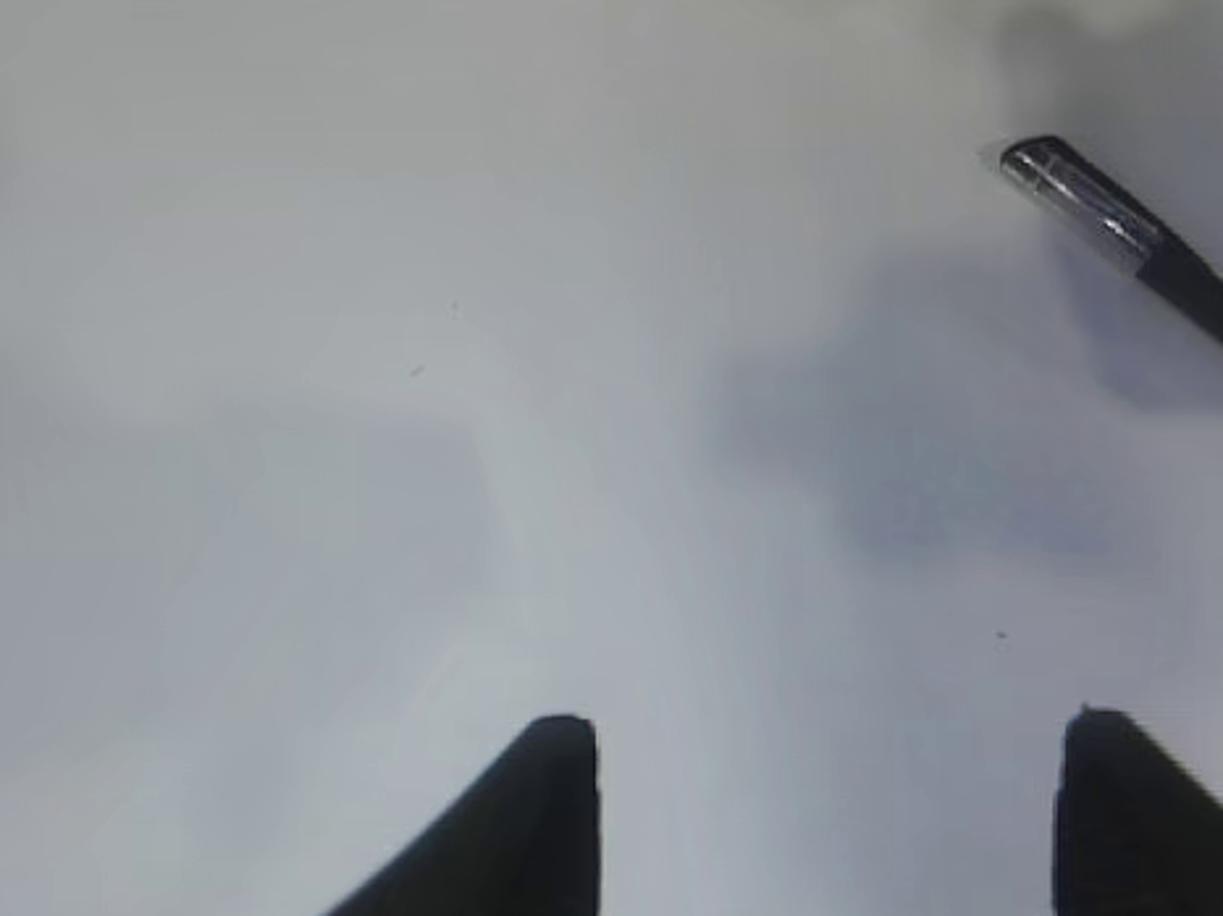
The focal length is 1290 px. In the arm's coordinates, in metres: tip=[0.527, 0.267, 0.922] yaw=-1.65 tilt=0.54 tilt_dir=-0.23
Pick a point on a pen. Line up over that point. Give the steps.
Pen: at (1040, 166)
Spot straight below the gripper: (749, 740)
Error right in the picture ~ 0.061 m
Error up in the picture ~ 0.123 m
Picture right, in the arm's axes = (cos(yaw), sin(yaw)) = (cos(-1.65), sin(-1.65)) = (-0.079, -0.997)
Picture up, in the arm's axes = (-sin(yaw), cos(yaw)) = (0.997, -0.079)
Move = error right * picture right + error up * picture up = 0.061 * (-0.079, -0.997) + 0.123 * (0.997, -0.079) = (0.118, -0.071) m
Goal = tip + move = (0.527, 0.267) + (0.118, -0.071) = (0.645, 0.196) m
Length of the move = sqrt(0.118**2 + (-0.071)**2) = 0.138 m
Lined up before moving (within 0.02 m)? 0.138 >= 0.02, so no
